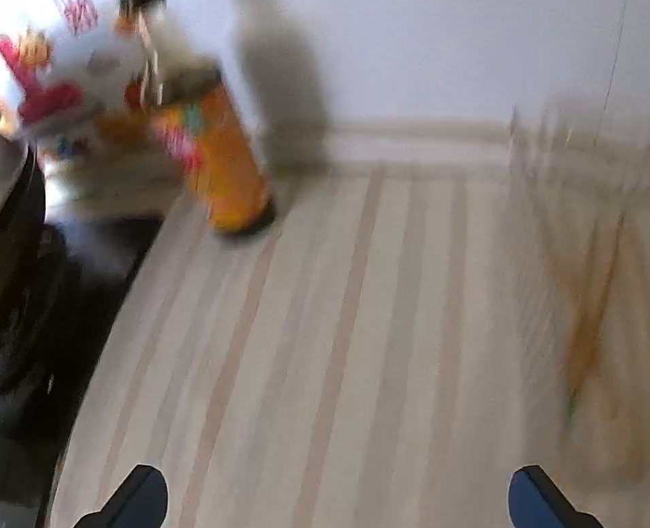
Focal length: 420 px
<question>What's the straight distance from the point at 260,374 over to the orange bottle at 215,157? Measure in meters. No need to be exact.</question>
<answer>Measured point to point, the point at 260,374 and the orange bottle at 215,157 are 0.17 m apart.</answer>
<question>does the camera sit more than 0.4 m from the point at 273,518
Answer yes or no.</question>
<answer>No.</answer>
<question>Camera-to-orange bottle at 215,157 range? Measure in meters. No need to be exact.</question>
<answer>In this image, the depth of the orange bottle at 215,157 is roughly 0.31 m.</answer>
<question>Compute the depth of the point at 500,397 in camera coordinates. Measure in meters. No need to be exact.</question>
<answer>In camera coordinates, the point at 500,397 has a depth of 0.25 m.</answer>
